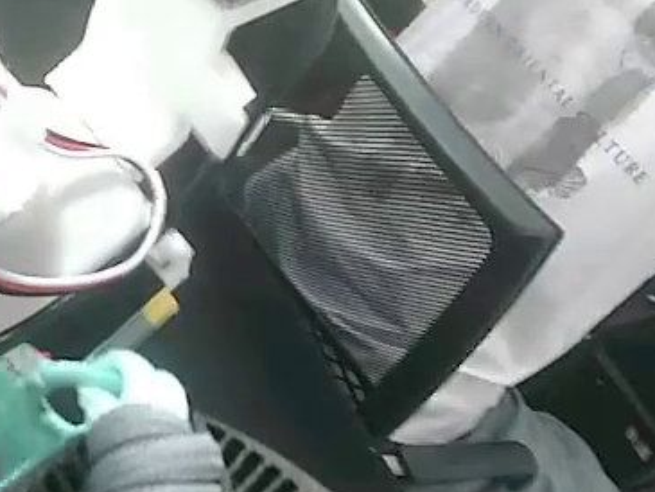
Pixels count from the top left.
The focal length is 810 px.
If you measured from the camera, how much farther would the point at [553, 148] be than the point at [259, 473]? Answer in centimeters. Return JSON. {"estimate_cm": 55.6}
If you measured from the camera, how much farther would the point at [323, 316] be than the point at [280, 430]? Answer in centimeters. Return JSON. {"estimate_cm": 18.1}
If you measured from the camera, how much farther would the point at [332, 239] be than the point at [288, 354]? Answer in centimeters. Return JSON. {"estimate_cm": 11.7}
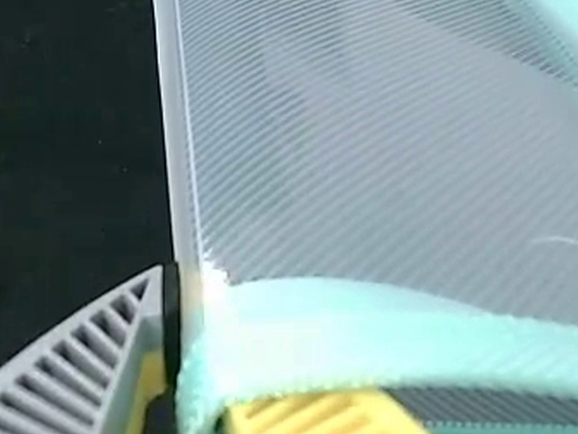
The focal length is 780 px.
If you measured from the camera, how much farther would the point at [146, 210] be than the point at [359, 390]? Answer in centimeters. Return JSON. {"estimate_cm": 12.3}
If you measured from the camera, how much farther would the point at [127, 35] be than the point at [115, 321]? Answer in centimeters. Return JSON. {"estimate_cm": 13.4}
